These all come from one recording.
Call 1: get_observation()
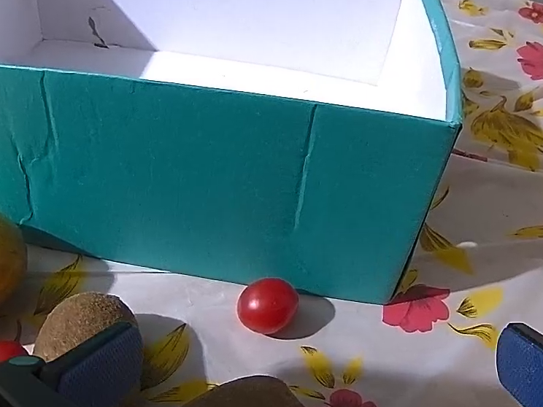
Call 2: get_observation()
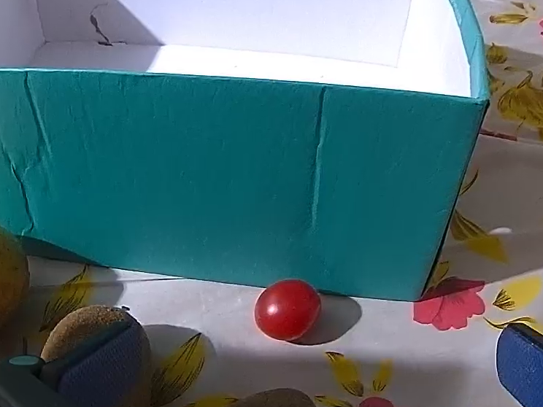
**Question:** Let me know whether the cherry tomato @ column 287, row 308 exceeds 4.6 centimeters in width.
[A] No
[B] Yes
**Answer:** [A] No

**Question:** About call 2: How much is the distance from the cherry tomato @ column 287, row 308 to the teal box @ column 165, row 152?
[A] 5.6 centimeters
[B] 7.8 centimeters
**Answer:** [B] 7.8 centimeters

